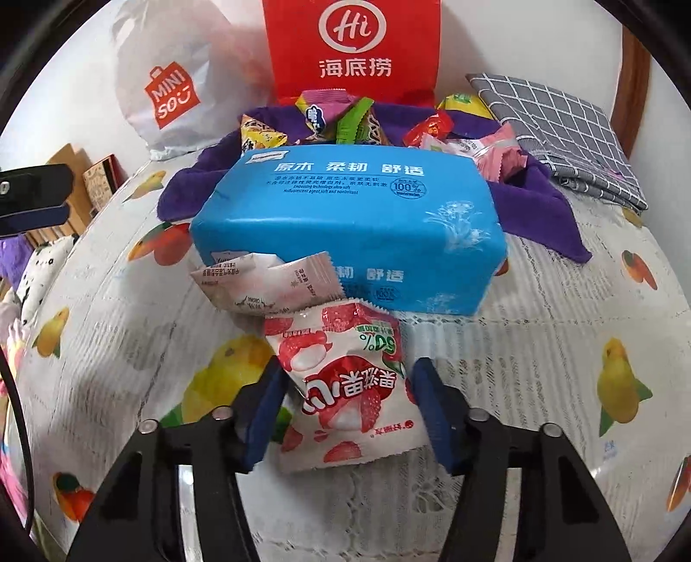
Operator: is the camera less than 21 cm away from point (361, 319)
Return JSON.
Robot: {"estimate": true}
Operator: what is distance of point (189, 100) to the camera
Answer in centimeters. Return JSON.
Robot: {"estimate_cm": 24.7}
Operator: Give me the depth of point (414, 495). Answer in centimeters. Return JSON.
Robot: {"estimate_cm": 8.8}
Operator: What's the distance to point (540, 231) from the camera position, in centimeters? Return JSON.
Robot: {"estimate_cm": 16.8}
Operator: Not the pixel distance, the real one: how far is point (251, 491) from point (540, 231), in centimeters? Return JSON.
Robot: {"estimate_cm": 25.2}
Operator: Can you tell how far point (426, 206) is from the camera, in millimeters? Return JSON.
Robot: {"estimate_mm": 107}
